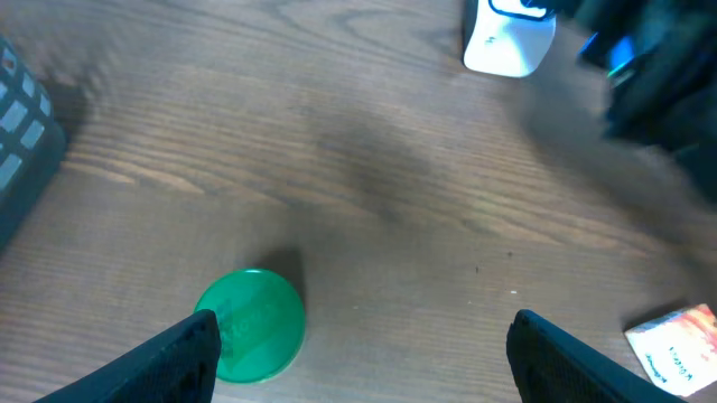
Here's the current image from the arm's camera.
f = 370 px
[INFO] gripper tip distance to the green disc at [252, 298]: 13.4 cm
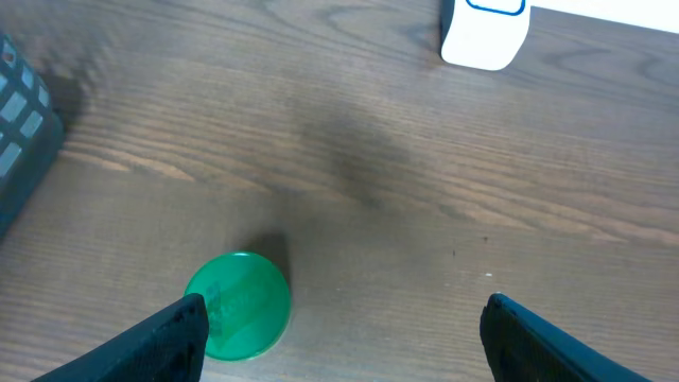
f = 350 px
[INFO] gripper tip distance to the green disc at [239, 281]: 13.5 cm
